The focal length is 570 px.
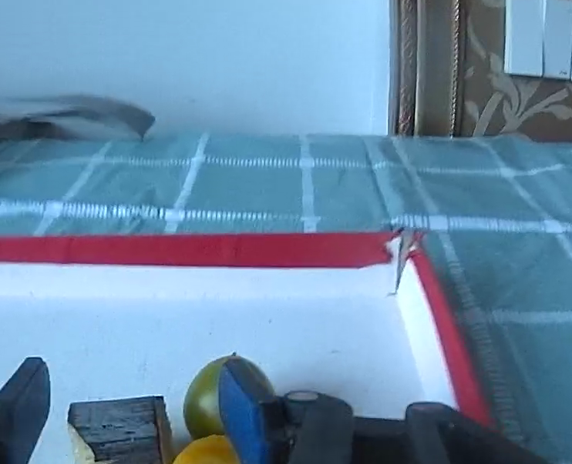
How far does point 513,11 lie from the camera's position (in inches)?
21.87

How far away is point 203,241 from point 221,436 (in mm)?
131

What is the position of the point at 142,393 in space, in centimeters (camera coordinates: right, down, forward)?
(-5.9, 7.0, 23.4)

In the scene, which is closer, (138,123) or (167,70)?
(138,123)

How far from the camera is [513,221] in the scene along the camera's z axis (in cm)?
39.3

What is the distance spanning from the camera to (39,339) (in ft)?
0.85

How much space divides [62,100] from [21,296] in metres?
0.27

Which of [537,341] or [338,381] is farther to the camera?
[537,341]

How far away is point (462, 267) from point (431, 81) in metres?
0.31

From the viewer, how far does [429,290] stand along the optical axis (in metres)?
0.26

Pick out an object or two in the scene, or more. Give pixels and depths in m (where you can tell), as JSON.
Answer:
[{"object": "dark eggplant chunk", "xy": [120, 445], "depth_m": 0.173}, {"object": "green tomato", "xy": [205, 395]}]

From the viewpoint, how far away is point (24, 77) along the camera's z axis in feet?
2.15

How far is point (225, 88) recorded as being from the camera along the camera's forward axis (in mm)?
666

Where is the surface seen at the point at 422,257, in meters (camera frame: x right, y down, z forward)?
(0.068, 0.012, 0.279)

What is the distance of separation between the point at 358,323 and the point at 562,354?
0.363ft

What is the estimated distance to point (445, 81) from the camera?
0.59m

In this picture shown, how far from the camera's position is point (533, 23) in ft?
1.84

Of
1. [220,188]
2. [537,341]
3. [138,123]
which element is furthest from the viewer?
[138,123]
